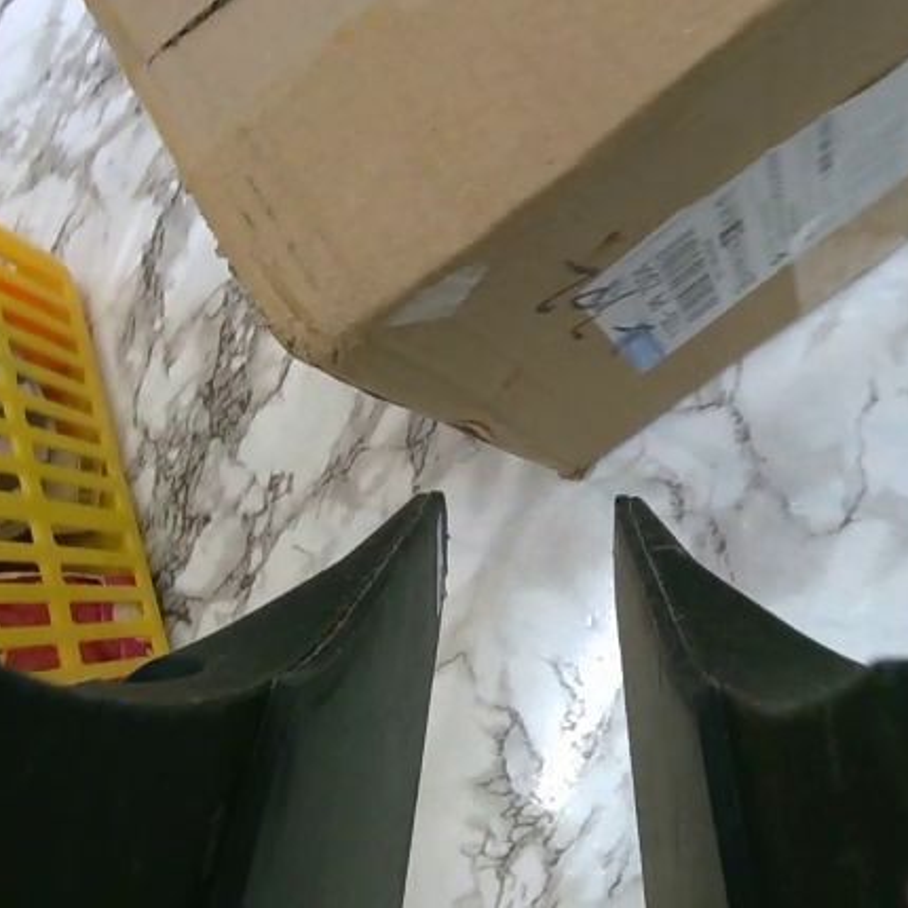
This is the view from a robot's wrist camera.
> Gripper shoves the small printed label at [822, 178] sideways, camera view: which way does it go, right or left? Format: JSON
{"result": "right"}
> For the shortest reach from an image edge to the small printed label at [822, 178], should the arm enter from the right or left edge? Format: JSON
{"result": "right"}
